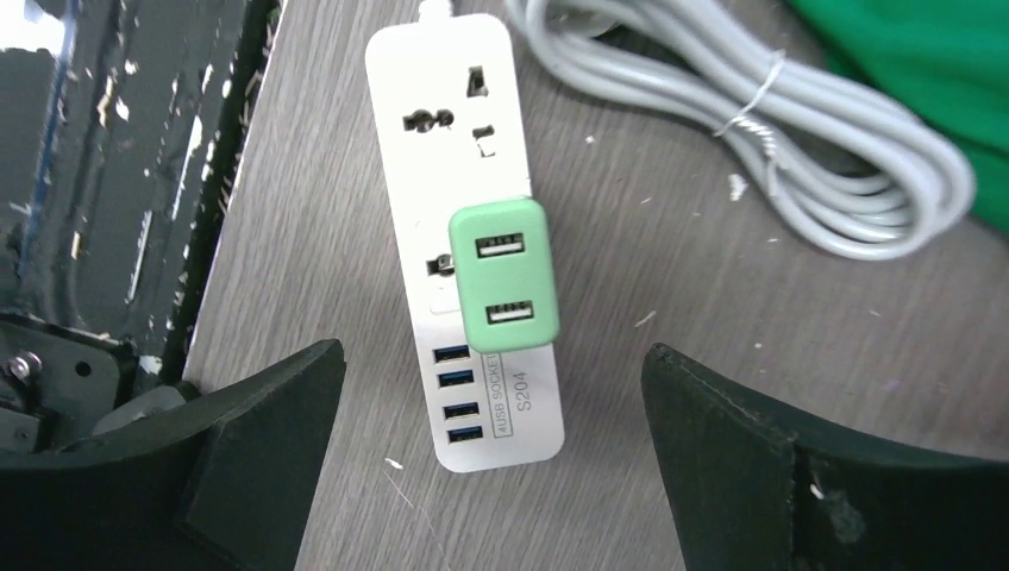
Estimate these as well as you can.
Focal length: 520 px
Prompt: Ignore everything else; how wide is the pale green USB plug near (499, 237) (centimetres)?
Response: Approx. 2.5 cm

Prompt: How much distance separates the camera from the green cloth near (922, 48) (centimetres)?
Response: Approx. 16.4 cm

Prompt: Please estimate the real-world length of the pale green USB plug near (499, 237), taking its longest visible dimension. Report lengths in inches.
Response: Approx. 1.5 in

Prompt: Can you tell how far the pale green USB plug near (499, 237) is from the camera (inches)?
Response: Approx. 5.3 in

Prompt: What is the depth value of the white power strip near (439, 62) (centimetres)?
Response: Approx. 16.8 cm

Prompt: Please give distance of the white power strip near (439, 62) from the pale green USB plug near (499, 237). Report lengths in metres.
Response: Approx. 0.073 m

